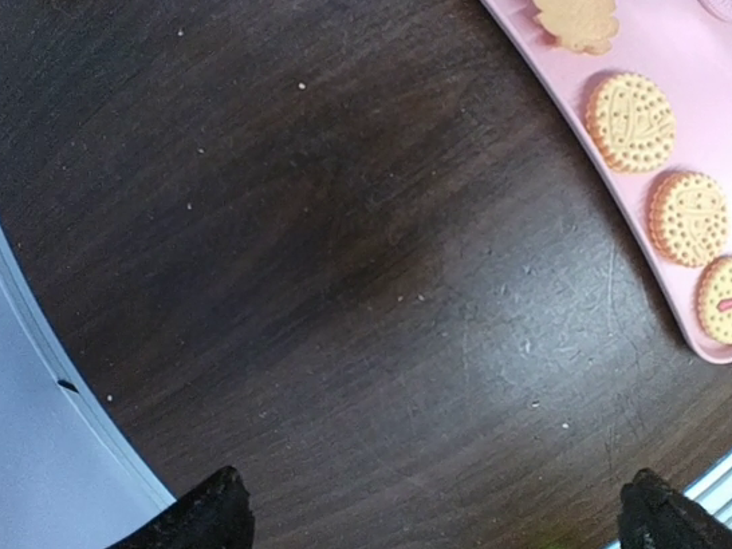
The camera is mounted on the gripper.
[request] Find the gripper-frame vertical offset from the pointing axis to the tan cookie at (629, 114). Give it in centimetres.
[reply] Up by 7.4 centimetres
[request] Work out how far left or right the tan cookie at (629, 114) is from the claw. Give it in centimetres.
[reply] Right by 8.9 centimetres
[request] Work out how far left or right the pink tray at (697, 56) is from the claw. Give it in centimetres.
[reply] Right by 14.1 centimetres
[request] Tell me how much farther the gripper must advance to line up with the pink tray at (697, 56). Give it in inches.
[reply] 6.5 inches
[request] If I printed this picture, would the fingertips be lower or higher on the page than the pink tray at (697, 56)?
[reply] Lower
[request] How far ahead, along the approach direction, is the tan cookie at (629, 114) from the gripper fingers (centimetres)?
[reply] 13.7 centimetres
